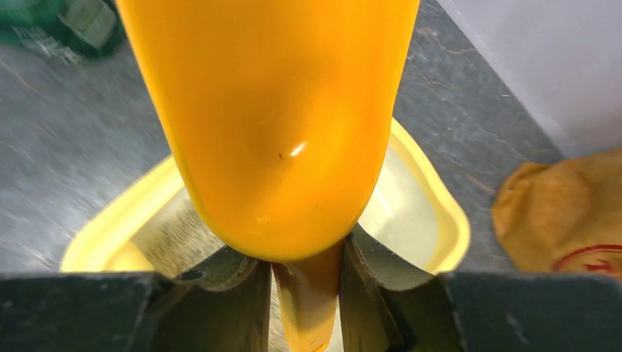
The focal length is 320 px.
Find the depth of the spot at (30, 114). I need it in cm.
36.1
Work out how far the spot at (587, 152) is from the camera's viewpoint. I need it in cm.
50.5
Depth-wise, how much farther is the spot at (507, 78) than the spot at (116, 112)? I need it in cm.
13.2
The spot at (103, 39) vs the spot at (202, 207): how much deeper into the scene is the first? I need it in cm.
28.4
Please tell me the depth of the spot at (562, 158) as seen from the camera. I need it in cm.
52.7
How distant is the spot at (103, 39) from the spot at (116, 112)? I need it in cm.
8.3
